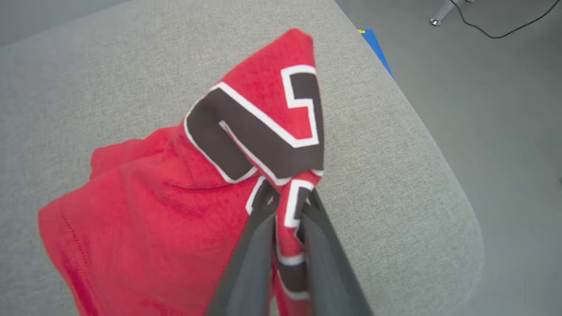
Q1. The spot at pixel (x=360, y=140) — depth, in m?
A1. Looks like 0.206 m.

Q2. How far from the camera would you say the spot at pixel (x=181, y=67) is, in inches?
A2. Looks like 9.2 in.

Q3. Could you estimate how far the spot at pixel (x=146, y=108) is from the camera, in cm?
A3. 21.5 cm or so.

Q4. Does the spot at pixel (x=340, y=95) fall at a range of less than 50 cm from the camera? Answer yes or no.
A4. yes

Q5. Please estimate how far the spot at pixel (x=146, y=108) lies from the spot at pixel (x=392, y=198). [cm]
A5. Looks like 24.9 cm.

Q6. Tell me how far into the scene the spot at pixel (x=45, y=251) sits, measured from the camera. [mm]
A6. 170 mm or so.

